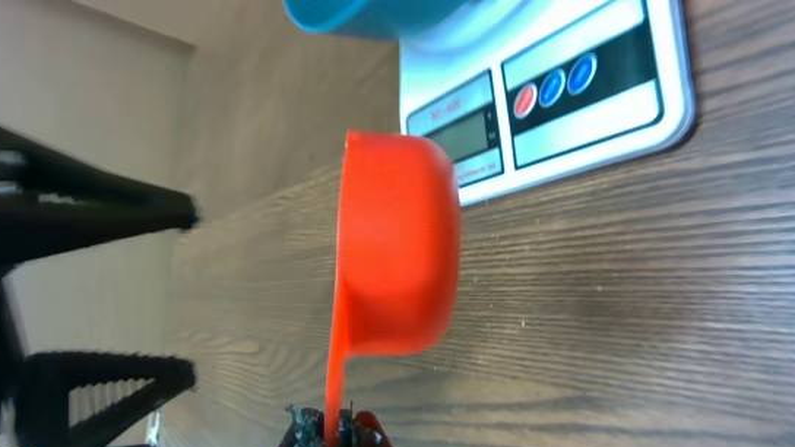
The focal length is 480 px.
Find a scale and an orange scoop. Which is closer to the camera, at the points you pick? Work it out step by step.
Scale: pixel (548, 86), depth: about 21.5 cm
Orange scoop: pixel (399, 199), depth: about 9.6 cm
Comparison: 9.6 < 21.5
Closer: orange scoop
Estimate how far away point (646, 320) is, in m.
0.189
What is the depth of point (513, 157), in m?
0.232
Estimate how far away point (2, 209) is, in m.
0.132
